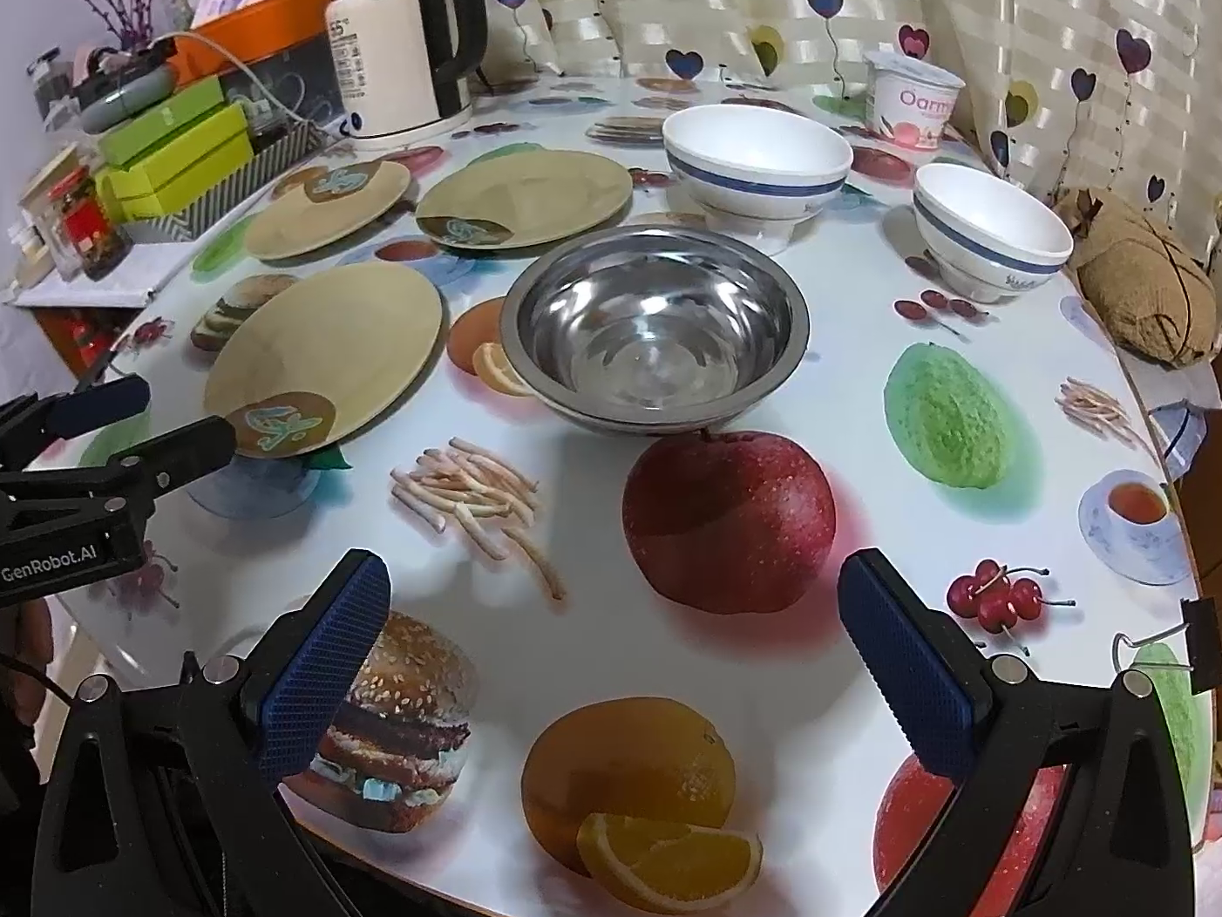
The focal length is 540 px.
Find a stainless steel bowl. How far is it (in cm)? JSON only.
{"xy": [655, 327], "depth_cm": 25.9}
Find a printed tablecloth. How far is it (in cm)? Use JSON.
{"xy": [785, 689], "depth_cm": 15.1}
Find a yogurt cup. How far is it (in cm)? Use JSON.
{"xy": [916, 96], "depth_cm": 40.6}
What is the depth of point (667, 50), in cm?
57.1
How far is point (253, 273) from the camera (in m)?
0.348
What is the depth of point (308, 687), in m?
0.067
